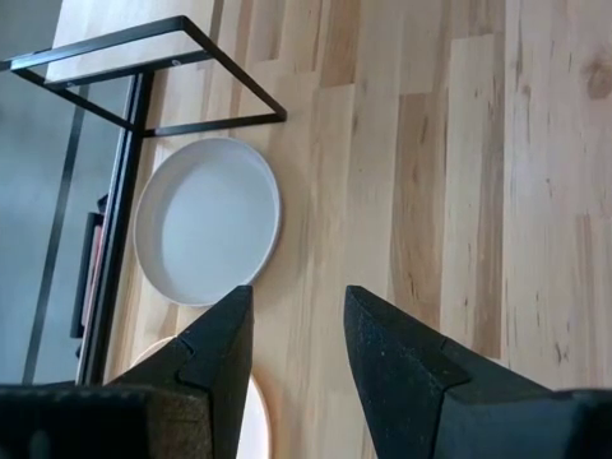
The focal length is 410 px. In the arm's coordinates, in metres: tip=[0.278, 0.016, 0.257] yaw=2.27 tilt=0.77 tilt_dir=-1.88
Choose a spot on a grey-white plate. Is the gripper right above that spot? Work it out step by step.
Grey-white plate: at (207, 219)
Going straight down, the gripper lands at: (431, 336)
Error right in the image: about -0.221 m
Error up in the image: about 0.131 m
Image right, in the arm's axes = (cos(yaw), sin(yaw)) = (cos(2.27), sin(2.27)) = (-0.644, 0.765)
Image up, in the arm's axes = (-sin(yaw), cos(yaw)) = (-0.765, -0.644)
Move = error right * image right + error up * image up = -0.221 * (-0.644, 0.765) + 0.131 * (-0.765, -0.644) = (0.042, -0.253) m
Target = tip + move = (0.278, 0.016) + (0.042, -0.253) = (0.320, -0.237) m
Distance to move = sqrt(0.042^2 + (-0.253)^2) = 0.256 m
Lined up (within 0.02 m)? 0.256 >= 0.02, so no
